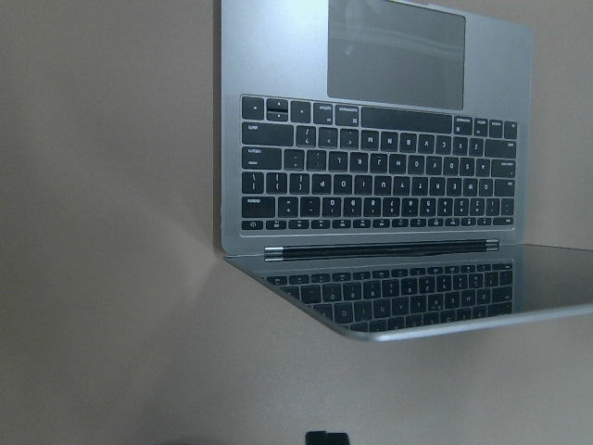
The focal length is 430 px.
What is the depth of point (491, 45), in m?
0.401
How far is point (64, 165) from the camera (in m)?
0.289
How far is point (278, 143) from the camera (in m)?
0.332
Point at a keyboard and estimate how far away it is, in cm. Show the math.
Position in the image: (328, 166)
Endpoints: (374, 231), (379, 108)
Size in the image = √((379 - 374)² + (231 - 108)²) = 123 px
Actual size ≈ 10.4 cm
Depth = focal length · actual size / size in the image = 430 · 10.4 / 123 = 36.4 cm
